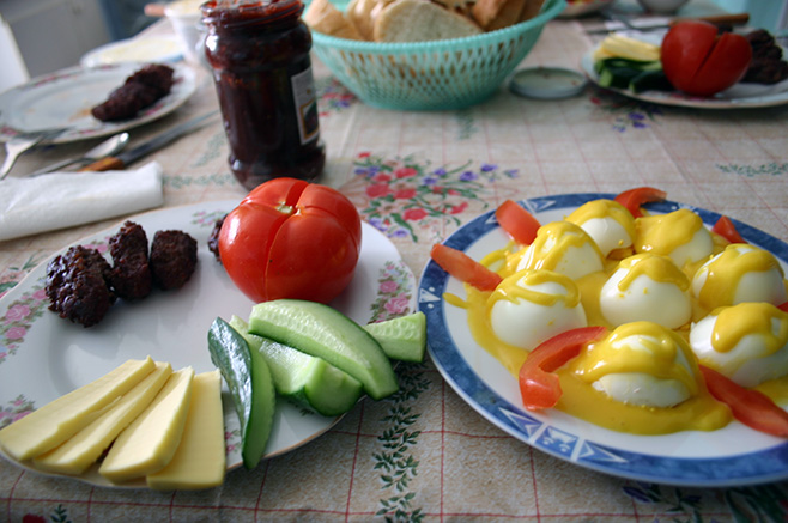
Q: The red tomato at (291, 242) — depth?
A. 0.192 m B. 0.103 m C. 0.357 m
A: C.
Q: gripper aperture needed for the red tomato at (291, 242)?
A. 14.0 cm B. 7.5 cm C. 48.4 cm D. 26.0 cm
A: B.
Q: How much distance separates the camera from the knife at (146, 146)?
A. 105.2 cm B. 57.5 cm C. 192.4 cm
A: B.
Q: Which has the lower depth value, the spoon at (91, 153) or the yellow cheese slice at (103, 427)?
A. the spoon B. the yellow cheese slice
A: B.
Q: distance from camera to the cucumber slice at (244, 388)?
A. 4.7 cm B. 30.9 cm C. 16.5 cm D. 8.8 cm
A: B.
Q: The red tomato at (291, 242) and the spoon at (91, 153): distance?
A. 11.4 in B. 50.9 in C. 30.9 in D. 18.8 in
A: A.
